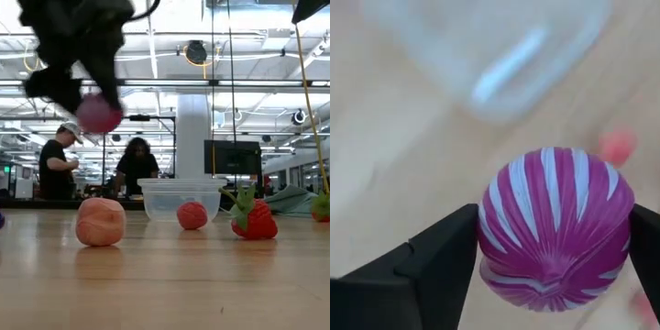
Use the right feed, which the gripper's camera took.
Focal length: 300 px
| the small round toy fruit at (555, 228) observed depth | 9 cm. |
